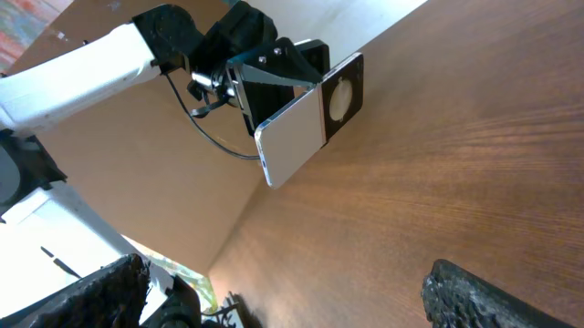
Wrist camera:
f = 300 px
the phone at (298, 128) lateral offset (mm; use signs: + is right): +7
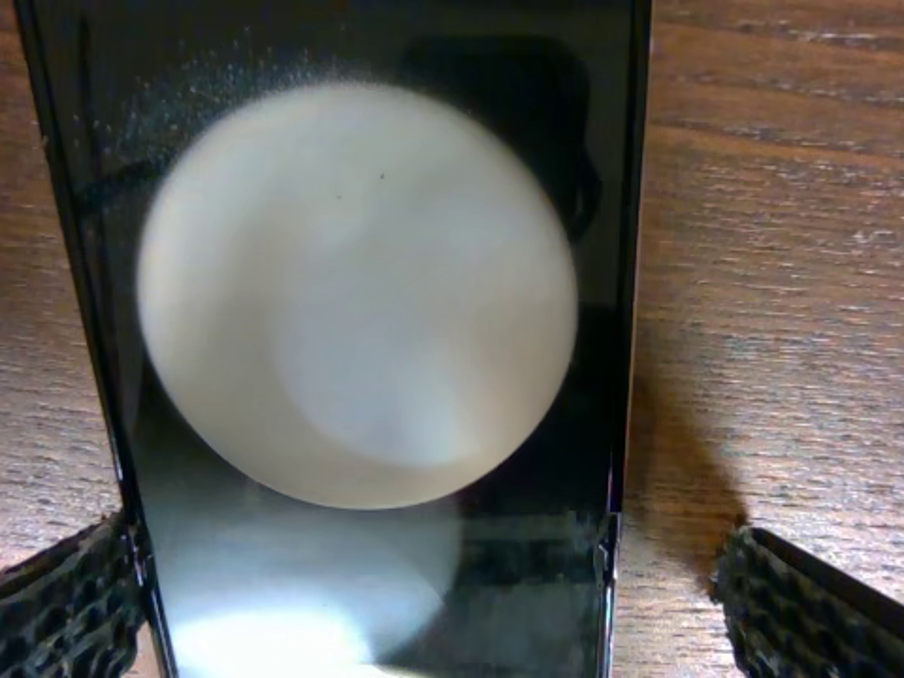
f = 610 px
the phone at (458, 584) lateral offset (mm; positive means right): +2
